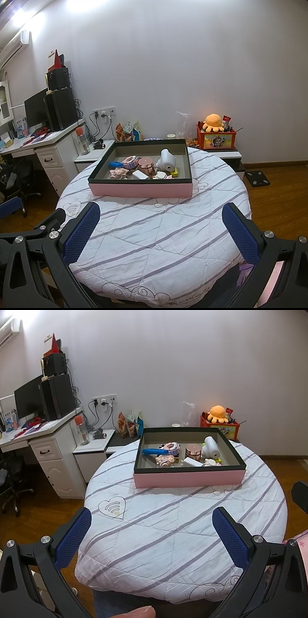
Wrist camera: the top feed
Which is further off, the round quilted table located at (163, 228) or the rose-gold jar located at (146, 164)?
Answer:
rose-gold jar
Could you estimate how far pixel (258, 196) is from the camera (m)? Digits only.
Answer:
1.115
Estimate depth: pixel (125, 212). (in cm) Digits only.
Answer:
33.4
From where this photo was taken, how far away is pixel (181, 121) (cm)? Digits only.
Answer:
125.7
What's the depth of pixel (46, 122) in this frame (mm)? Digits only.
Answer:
1316
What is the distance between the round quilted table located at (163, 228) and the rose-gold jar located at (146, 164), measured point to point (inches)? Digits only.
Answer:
7.3
